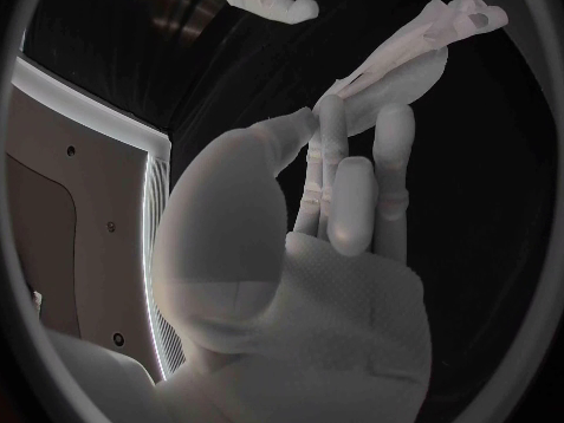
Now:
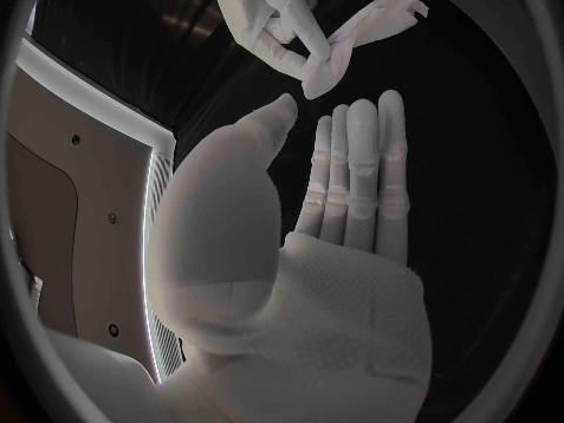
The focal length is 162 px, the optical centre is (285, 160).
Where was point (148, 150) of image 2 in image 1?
[143, 155]
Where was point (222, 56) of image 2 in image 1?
[214, 54]
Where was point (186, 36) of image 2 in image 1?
[176, 37]
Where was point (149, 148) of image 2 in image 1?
[145, 152]
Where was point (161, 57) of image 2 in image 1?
[152, 60]
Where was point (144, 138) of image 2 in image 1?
[139, 143]
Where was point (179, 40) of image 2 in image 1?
[169, 42]
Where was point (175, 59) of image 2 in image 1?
[166, 61]
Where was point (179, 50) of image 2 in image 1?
[169, 51]
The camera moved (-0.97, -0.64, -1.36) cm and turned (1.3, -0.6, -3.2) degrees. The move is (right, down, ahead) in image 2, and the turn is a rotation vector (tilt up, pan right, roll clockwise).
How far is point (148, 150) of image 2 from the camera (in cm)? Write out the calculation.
In image 1: (143, 155)
Lens distortion: too large to triangulate
Depth ≈ 98.2 cm
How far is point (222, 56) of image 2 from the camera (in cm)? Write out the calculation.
In image 1: (214, 54)
Lens distortion: too large to triangulate
Depth ≈ 105.1 cm
